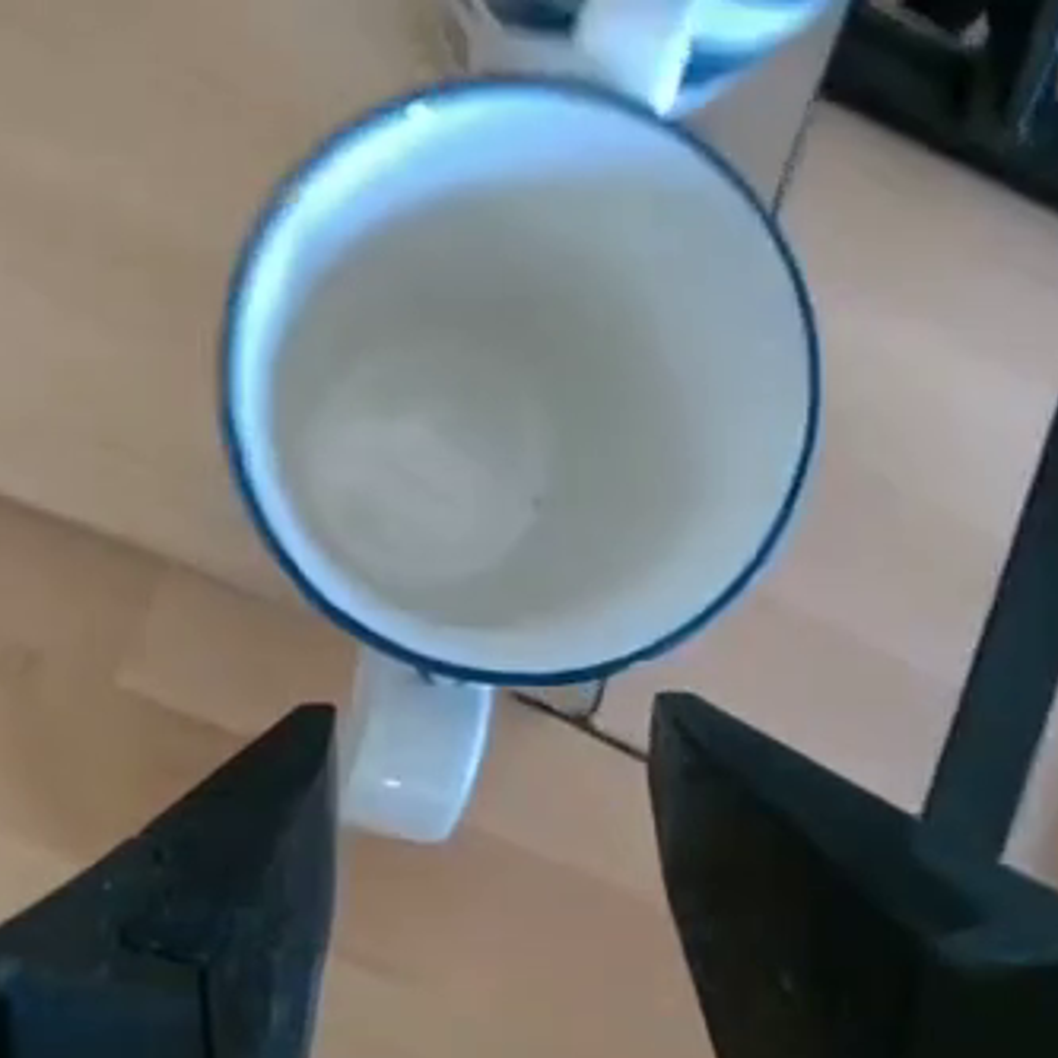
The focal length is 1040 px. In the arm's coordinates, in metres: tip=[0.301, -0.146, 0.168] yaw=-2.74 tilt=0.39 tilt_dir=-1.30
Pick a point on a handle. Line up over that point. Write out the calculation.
Handle: at (417, 757)
Spot straight below the gripper: (456, 708)
Gap right in the image ≈ -0.005 m
Gap up in the image ≈ -0.008 m
Image right, in the arm's axes = (cos(yaw), sin(yaw)) = (cos(-2.74), sin(-2.74)) = (-0.920, -0.391)
Image up, in the arm's axes = (-sin(yaw), cos(yaw)) = (0.391, -0.920)
Move = gap right × image right + gap up × image up = -0.005 × (-0.920, -0.391) + (-0.008) × (0.391, -0.920) = (0.001, 0.009) m
Goal = tip + move = (0.301, -0.146) + (0.001, 0.009) = (0.302, -0.137) m
Distance to move = √(0.001² + 0.009²) = 0.009 m
Lined up to begin with (within 0.02 m)? 0.009 < 0.02, so yes
